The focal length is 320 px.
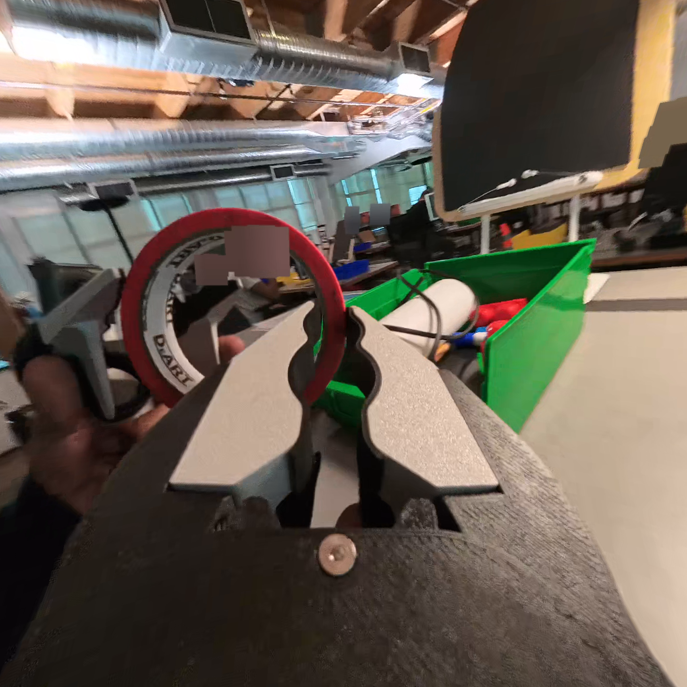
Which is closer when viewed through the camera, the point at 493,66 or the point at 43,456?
the point at 43,456

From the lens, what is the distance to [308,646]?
0.04m

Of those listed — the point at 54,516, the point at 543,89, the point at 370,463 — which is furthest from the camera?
the point at 543,89

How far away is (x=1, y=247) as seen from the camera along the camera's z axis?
12.948 feet

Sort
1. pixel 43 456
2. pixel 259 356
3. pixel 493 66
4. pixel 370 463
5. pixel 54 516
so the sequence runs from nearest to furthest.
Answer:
pixel 370 463 → pixel 259 356 → pixel 43 456 → pixel 54 516 → pixel 493 66

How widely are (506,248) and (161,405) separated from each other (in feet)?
11.74

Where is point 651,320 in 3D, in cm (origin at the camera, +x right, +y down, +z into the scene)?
(34.1, -2.6, 36.1)

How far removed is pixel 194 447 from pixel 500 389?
188 mm

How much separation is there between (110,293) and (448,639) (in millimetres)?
161

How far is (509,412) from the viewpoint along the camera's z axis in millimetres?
225

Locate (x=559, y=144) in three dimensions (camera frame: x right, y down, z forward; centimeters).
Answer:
(32.5, -30.1, 48.0)

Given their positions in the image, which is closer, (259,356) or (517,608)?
(517,608)

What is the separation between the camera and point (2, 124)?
3.03m

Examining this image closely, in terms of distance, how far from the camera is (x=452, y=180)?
2.030 ft

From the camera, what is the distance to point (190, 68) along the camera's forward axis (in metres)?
2.46

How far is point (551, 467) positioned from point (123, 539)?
0.25m

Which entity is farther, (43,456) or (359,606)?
(43,456)

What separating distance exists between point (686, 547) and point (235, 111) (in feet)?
19.51

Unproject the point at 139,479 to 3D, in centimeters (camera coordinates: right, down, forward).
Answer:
(-4.1, 2.7, 6.5)

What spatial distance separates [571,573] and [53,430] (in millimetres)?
239

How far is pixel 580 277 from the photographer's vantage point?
1.070 ft

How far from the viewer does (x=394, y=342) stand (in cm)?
10.8

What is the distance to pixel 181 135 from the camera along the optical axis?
4.05m
